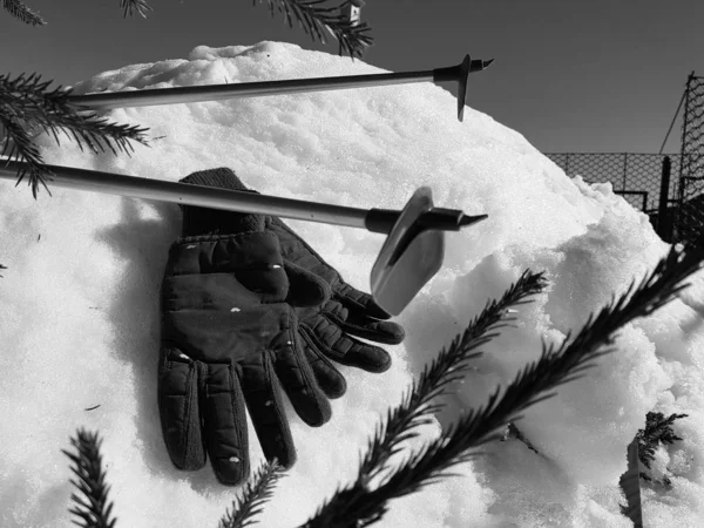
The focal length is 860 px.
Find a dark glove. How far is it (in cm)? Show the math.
Position in the image: (234, 345)
Endpoints: (229, 211), (234, 484)
Size in pixels = sqrt((234 - 229)^2 + (484 - 211)^2) = 273 px
Real size: about 22.7 cm
Distance from the camera = focal length * real size / size in pixels = 860 * 22.7 / 273 = 71.5 cm
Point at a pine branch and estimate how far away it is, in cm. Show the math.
Position in the image: (444, 377)
Endpoints: (357, 482), (537, 273)
Size in pixels = sqrt((537 - 357)^2 + (482 - 273)^2) = 276 px
Real size: about 14.8 cm
Distance from the camera = focal length * real size / size in pixels = 860 * 14.8 / 276 = 46.1 cm
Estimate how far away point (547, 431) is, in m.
0.74
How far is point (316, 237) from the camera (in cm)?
86.0
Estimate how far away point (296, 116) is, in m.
1.01
